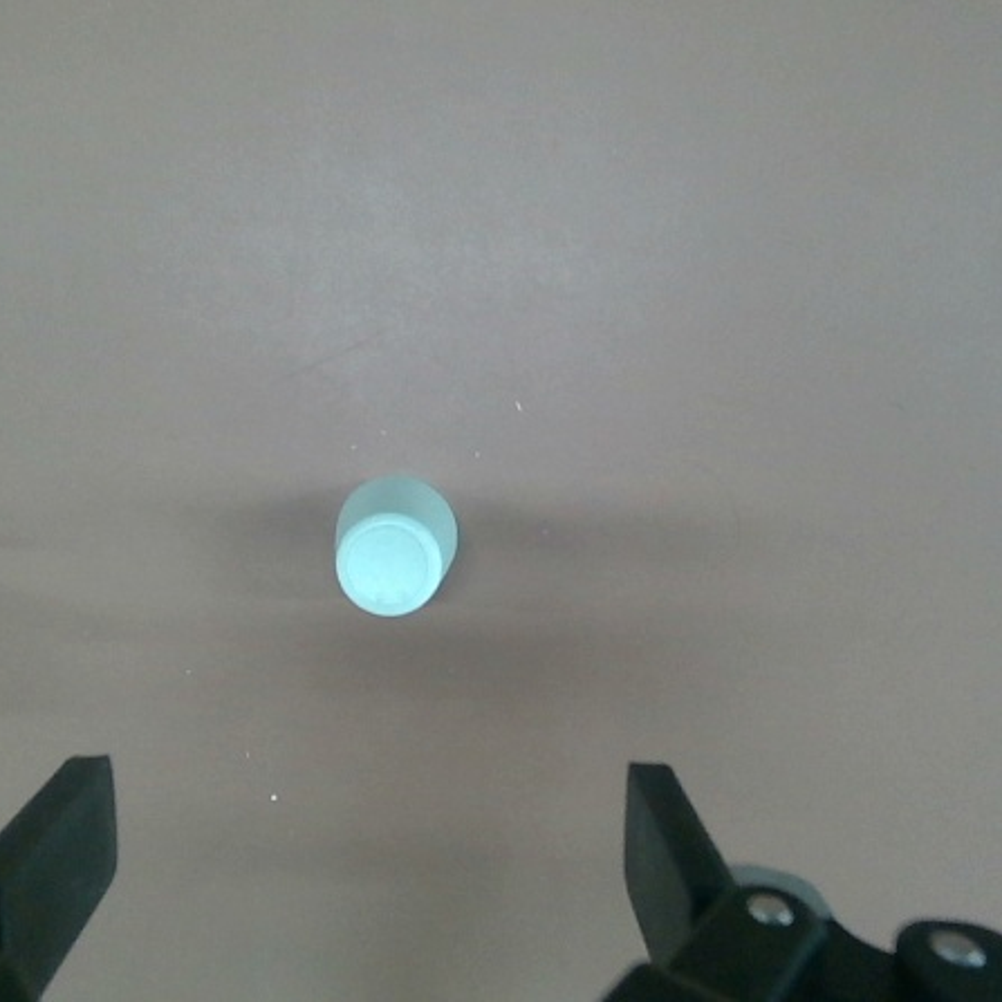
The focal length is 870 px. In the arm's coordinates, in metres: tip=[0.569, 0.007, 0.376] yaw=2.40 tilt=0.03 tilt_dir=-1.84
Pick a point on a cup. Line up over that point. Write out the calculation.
Cup: pixel (393, 548)
Spot straight below the gripper: (418, 531)
Error right in the picture ≈ -0.013 m
Error up in the picture ≈ -0.008 m
Picture right, in the arm's axes = (cos(yaw), sin(yaw)) = (cos(2.40), sin(2.40)) = (-0.737, 0.675)
Picture up, in the arm's axes = (-sin(yaw), cos(yaw)) = (-0.675, -0.737)
Move = error right · picture right + error up · picture up = -0.013 · (-0.737, 0.675) + (-0.008) · (-0.675, -0.737) = (0.015, -0.003) m
Target = tip + move = (0.569, 0.007) + (0.015, -0.003) = (0.584, 0.004) m
Distance to move = √(0.015² + (-0.003)²) = 0.015 m
Lined up before the move (within 0.02 m)? 0.015 < 0.02, so yes
